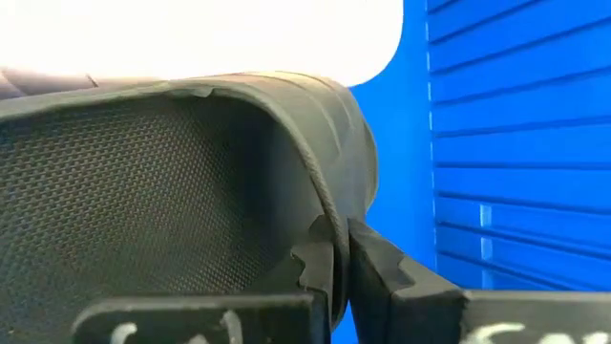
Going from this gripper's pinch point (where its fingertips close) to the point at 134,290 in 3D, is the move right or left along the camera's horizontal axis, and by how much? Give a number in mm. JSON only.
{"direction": "left", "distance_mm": 84}

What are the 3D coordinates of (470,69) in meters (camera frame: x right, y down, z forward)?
(0.150, -0.098, 0.285)

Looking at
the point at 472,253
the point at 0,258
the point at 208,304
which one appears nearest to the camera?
the point at 208,304

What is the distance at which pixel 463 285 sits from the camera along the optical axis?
315 mm

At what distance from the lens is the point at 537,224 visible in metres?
0.252

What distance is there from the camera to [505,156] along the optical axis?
269 mm

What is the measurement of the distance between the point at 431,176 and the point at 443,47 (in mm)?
132

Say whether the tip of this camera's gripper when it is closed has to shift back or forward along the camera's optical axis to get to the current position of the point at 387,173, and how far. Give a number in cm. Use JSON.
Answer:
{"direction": "forward", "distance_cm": 20.4}

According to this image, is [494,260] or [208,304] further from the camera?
[494,260]

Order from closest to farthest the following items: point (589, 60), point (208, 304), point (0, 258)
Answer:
1. point (208, 304)
2. point (0, 258)
3. point (589, 60)

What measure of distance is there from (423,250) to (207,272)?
0.864 ft

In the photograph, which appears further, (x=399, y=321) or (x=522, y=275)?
(x=522, y=275)

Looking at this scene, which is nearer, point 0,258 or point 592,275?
point 0,258

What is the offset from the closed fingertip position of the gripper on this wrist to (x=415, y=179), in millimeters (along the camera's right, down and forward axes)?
(104, -15, 217)

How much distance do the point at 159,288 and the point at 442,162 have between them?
0.287 meters

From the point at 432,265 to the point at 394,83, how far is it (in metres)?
0.201

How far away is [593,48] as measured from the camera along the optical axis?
8.21 inches

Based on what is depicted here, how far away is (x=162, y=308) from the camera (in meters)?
0.035

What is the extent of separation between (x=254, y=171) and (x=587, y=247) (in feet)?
0.814

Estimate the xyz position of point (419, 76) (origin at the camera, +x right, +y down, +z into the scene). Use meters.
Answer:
(0.116, -0.102, 0.320)

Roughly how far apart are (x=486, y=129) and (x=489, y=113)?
1.5 cm

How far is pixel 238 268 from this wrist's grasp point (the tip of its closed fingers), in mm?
59

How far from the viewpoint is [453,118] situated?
307 millimetres

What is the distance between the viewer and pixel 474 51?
27.9 cm

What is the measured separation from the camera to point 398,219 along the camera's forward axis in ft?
1.051

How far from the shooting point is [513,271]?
27.2cm

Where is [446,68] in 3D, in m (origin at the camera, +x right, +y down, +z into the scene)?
(0.137, -0.106, 0.306)
